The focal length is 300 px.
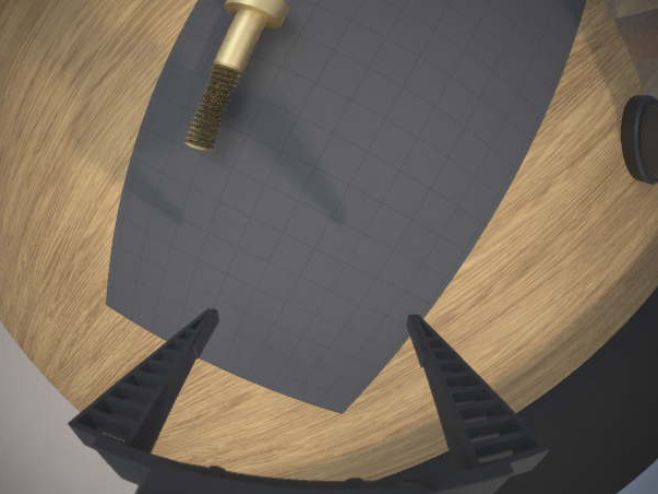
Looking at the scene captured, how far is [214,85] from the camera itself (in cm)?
14.5

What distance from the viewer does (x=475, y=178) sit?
190mm

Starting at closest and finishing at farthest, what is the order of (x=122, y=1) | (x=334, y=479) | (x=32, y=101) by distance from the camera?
(x=122, y=1) < (x=32, y=101) < (x=334, y=479)

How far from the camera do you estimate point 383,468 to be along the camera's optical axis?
12.74 inches

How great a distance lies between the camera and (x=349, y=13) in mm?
151

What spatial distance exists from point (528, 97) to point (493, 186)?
76mm

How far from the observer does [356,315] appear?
0.751 feet

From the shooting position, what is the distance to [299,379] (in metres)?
0.26

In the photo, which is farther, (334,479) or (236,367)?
(334,479)

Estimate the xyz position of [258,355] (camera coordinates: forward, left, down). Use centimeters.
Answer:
(24.6, 6.3, 9.6)

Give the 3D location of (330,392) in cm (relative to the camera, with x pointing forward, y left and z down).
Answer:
(26.2, -0.1, 14.0)

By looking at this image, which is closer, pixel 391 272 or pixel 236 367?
pixel 391 272

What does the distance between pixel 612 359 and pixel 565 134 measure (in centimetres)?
33.5

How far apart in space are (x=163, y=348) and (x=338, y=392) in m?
0.19

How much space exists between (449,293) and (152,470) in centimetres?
22.4

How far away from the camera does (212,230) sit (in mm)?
205

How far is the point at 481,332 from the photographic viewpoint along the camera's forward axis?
0.781 ft

